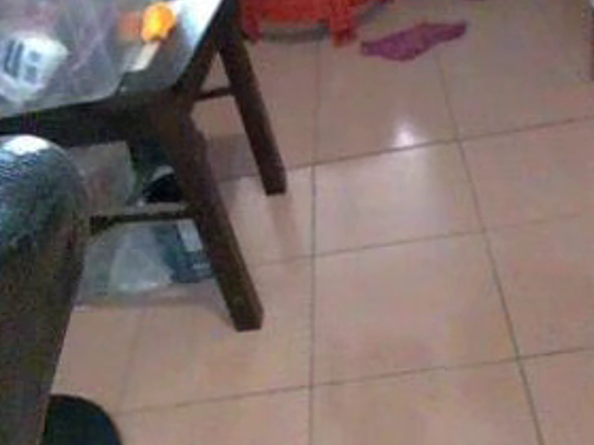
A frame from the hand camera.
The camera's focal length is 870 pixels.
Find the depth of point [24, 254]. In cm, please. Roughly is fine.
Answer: 8
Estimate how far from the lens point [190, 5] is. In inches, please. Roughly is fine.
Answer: 49
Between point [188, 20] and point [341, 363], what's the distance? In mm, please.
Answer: 525
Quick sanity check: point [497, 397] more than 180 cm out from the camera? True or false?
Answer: false
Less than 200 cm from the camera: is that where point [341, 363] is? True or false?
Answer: true
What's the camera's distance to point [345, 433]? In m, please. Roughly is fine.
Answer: 1.13
